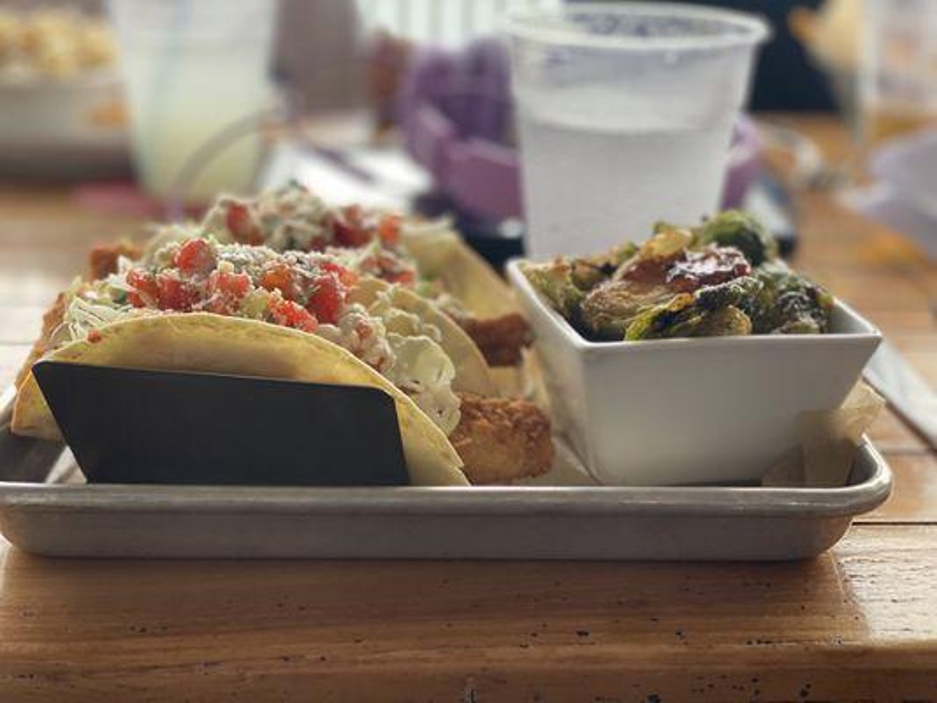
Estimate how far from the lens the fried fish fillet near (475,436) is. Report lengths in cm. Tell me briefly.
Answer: The fried fish fillet near (475,436) sits about 64.7 cm away.
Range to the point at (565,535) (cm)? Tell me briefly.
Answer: 61.3 cm from the camera.
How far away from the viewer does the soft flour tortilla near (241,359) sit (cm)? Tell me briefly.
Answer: Roughly 61.0 cm from the viewpoint.
